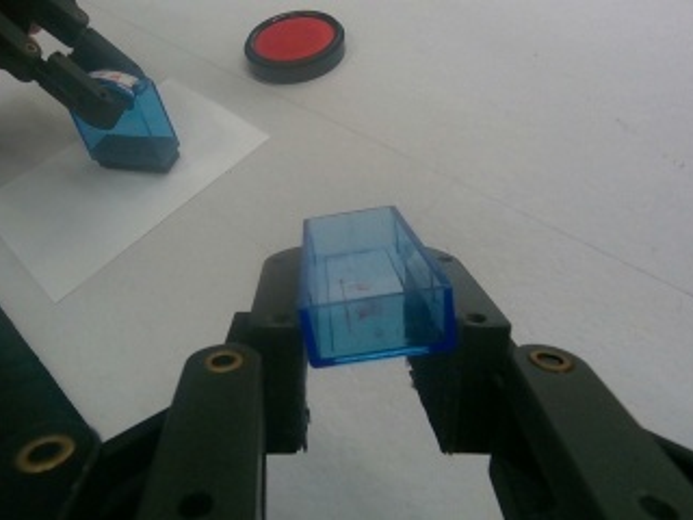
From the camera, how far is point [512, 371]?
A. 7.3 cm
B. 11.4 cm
A

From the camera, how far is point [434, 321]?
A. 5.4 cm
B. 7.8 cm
B

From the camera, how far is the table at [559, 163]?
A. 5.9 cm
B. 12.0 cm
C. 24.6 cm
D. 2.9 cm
C

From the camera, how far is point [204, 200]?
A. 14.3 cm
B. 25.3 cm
B

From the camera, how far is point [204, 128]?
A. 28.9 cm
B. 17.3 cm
A

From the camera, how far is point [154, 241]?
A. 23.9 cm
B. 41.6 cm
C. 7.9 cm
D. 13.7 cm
A

